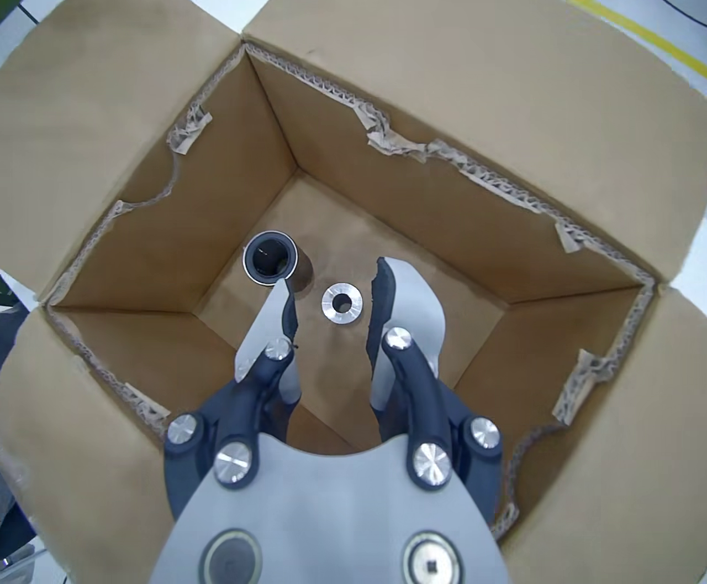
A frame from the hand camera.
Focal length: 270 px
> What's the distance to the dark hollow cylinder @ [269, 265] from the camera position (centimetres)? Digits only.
25.9
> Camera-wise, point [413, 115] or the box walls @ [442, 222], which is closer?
point [413, 115]
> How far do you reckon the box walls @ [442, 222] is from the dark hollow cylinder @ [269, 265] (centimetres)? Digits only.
16.4
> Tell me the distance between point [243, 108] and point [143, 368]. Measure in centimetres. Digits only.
20.4
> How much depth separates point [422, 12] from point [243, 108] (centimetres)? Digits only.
5.1
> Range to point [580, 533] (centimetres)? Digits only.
10.8
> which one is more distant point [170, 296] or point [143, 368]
point [170, 296]
